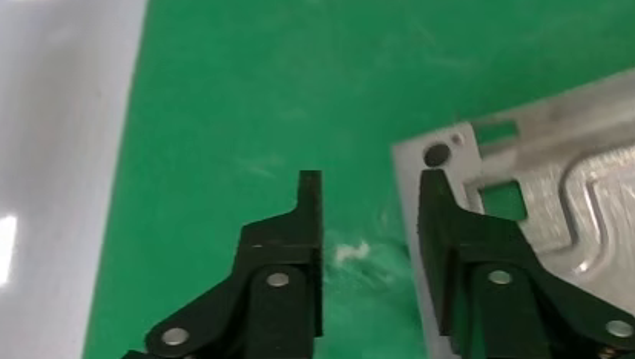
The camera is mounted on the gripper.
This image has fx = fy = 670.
1. Taking depth into account, what's the distance between the spot at [631, 46] and the spot at [16, 345], in meters?
0.342
2. How far away does the spot at [342, 149] sit from the point where this was shot, in meters?
0.234
3. The spot at [318, 80] — depth, in meters?
0.250
4. How far does the camera sit from the spot at [341, 86], in meters?
0.243
5. Estimate depth: the spot at [109, 112]. (in meters)
0.406
